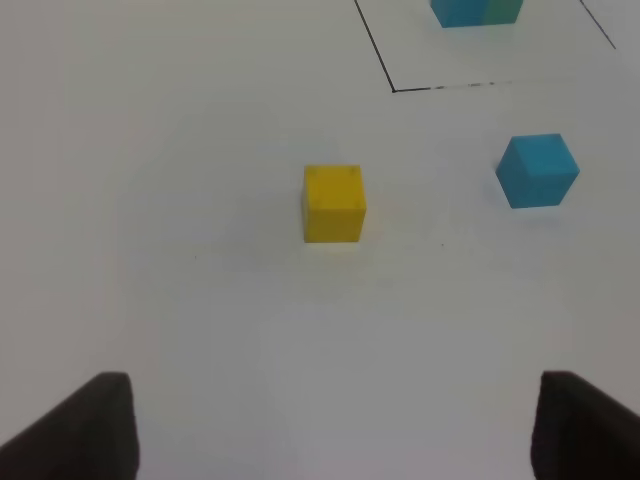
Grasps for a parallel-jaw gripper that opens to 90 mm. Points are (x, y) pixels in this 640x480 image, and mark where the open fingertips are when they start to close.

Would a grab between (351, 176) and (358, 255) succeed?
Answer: Yes

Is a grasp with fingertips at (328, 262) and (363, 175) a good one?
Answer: Yes

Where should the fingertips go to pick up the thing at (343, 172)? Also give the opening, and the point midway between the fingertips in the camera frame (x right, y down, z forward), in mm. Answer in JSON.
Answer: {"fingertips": [[287, 213], [373, 213]], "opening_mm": 63, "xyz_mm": [4, -22, 445]}

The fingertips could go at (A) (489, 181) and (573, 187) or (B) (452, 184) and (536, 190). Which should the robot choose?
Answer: A

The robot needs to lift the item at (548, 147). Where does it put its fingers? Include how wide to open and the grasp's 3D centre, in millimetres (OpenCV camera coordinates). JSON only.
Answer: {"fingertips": [[482, 182], [578, 181]], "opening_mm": 77, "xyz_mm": [162, -49, 480]}

